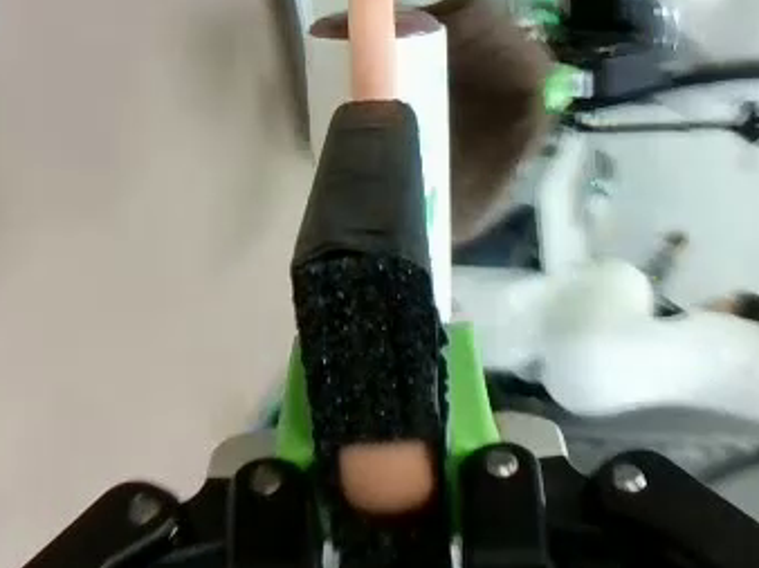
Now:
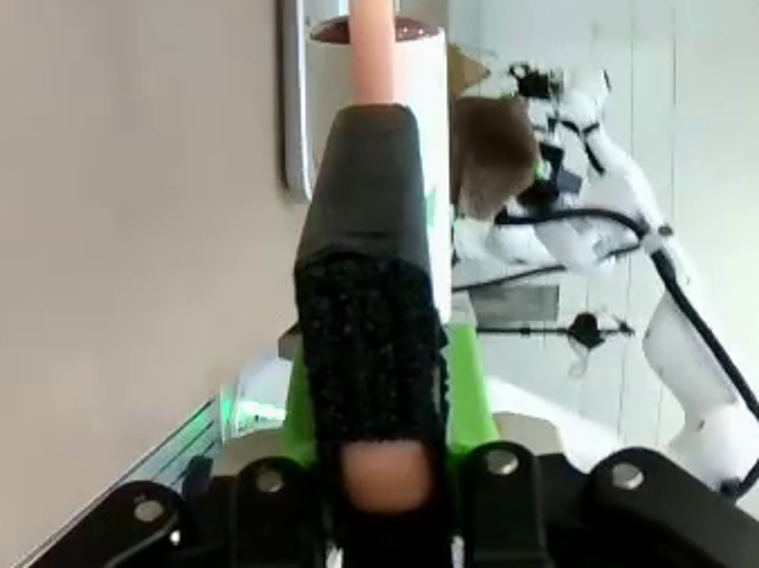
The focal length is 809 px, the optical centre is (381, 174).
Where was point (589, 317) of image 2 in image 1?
[756, 111]
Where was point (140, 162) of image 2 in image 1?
[40, 287]
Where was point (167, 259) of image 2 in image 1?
[124, 360]
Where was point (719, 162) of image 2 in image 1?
out of view
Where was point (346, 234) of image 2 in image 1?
on the gripper
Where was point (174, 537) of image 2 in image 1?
on the gripper
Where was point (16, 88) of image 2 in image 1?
out of view
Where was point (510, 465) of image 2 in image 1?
on the gripper
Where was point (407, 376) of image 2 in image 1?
on the gripper
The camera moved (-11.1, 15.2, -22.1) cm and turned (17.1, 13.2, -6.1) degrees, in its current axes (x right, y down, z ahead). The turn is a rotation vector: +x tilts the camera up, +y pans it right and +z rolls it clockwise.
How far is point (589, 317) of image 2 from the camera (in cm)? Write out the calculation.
In image 1: (756, 111)
Lens distortion: too large to triangulate
Depth by eye ≈ 272.1 cm
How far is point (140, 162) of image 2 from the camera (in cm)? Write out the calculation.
In image 1: (40, 287)
Lens distortion: too large to triangulate
Depth by eye ≈ 53.9 cm
